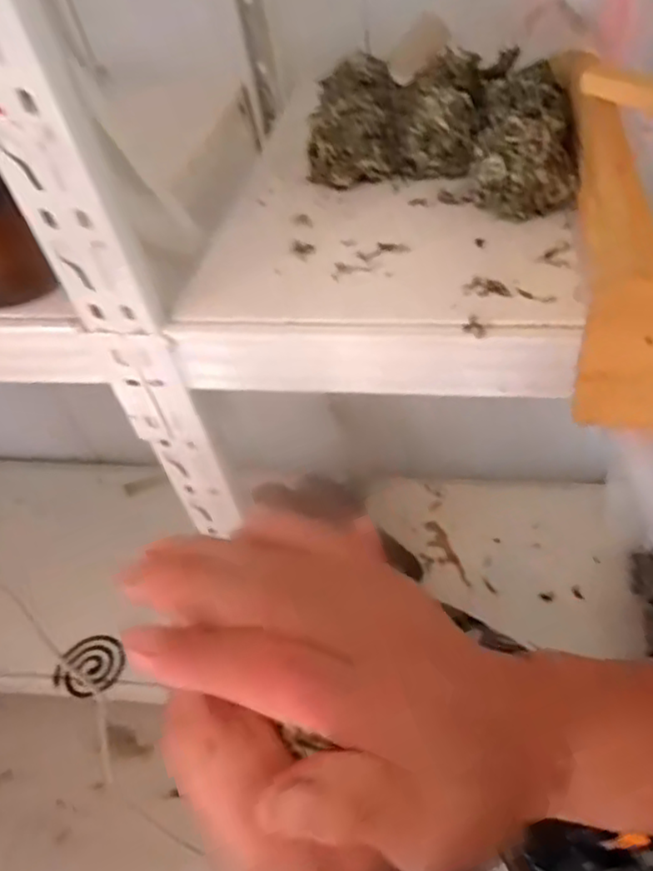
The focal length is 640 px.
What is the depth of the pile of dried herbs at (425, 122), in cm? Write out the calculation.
Edges: (307, 141), (576, 141)
Real size ≈ 19.6 cm
Size in pixels = 576 - 307 = 269 px
Depth = focal length × real size / size in pixels = 640 × 19.6 / 269 = 46.6 cm
